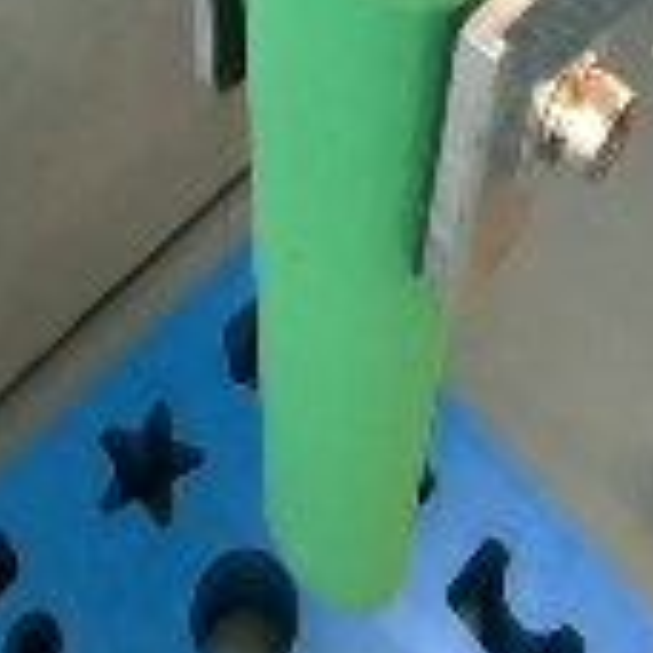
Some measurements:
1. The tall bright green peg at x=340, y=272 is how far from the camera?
15.0 cm
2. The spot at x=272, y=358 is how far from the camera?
18.0 cm
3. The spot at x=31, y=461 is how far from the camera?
38.0 cm
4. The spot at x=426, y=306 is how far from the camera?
15.8 cm
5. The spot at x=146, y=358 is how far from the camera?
40.5 cm
